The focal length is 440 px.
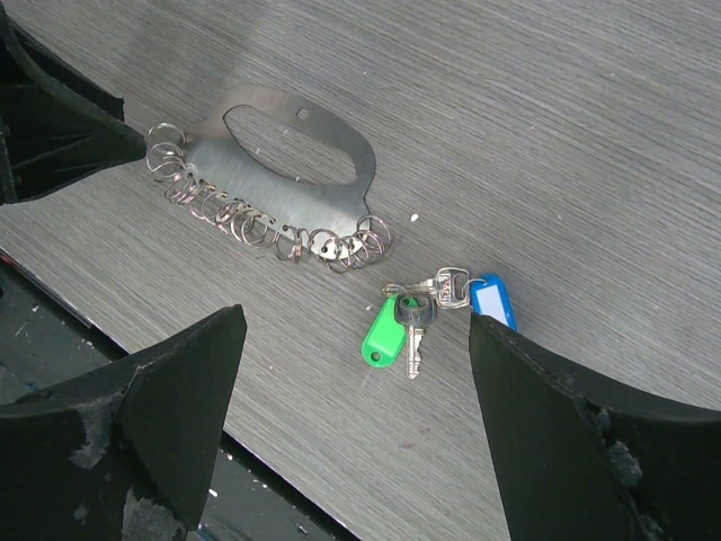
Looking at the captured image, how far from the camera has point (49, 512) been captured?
0.206 feet

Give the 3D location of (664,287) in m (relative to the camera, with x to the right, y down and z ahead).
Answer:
(0.161, 0.010, 0.233)

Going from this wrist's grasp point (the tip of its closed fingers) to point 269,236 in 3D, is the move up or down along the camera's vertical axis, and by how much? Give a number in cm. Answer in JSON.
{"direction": "up", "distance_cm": 4.0}

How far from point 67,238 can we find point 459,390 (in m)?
0.304

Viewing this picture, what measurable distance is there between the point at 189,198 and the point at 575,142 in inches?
9.65

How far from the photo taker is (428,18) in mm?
262

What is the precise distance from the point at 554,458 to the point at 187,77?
0.318 meters

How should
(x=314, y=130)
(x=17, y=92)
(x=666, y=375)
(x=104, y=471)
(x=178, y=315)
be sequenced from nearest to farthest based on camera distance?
1. (x=104, y=471)
2. (x=17, y=92)
3. (x=666, y=375)
4. (x=314, y=130)
5. (x=178, y=315)

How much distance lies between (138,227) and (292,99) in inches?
5.63

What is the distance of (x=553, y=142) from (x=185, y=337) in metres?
0.220

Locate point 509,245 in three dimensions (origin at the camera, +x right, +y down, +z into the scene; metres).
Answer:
(0.084, -0.014, 0.251)

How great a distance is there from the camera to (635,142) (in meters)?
0.235

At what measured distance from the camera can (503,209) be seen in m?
0.252

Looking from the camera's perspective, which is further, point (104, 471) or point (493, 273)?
point (493, 273)

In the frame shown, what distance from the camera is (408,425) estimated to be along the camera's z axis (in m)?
0.267

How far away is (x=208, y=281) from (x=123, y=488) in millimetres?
233

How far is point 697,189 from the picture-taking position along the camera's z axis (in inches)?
8.98

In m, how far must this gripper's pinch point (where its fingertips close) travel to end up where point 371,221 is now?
0.131

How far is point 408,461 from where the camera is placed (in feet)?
0.877

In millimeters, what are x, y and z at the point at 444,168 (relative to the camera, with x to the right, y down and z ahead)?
(48, -60, 260)

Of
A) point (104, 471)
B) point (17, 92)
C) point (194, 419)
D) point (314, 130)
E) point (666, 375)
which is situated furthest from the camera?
point (314, 130)

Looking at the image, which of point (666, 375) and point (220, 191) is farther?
point (220, 191)

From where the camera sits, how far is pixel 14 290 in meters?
0.342

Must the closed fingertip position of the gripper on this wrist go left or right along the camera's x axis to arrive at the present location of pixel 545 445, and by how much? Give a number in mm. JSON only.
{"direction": "right", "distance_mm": 40}

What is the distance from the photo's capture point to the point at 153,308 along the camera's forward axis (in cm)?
31.1

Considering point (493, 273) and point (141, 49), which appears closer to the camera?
point (493, 273)

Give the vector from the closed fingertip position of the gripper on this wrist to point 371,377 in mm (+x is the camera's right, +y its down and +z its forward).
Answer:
(8, 48, 123)
